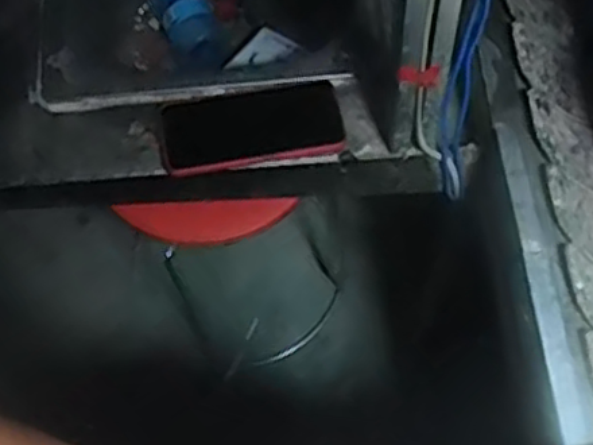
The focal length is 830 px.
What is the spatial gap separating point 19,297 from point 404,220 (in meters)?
0.685

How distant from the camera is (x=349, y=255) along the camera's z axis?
137.7 cm

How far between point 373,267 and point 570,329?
26.93 inches

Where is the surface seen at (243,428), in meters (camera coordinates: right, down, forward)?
(-0.089, 0.343, 1.371)

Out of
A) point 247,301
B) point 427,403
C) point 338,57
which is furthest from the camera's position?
point 247,301

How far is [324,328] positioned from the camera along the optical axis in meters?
1.394

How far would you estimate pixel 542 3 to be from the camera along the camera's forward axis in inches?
32.32

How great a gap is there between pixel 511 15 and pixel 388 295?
0.635 metres

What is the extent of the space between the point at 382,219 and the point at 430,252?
9.6 cm

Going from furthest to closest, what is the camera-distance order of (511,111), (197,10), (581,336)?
(197,10) → (511,111) → (581,336)

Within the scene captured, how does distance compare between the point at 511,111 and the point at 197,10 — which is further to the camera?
the point at 197,10

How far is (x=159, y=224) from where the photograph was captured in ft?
3.241

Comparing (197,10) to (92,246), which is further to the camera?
(92,246)

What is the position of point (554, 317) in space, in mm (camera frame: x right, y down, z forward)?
(209, 77, 671)

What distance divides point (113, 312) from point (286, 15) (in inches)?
24.67

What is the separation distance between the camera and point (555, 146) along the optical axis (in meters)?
0.745

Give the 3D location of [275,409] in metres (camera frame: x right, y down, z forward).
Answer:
(-0.035, 0.311, 1.372)

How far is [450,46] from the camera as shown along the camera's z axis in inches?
25.17

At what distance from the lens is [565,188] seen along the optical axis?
0.728 m

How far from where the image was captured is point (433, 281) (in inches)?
52.04

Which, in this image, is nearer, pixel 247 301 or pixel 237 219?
pixel 237 219

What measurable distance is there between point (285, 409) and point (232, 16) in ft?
2.134

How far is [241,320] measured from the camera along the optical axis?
1.424m
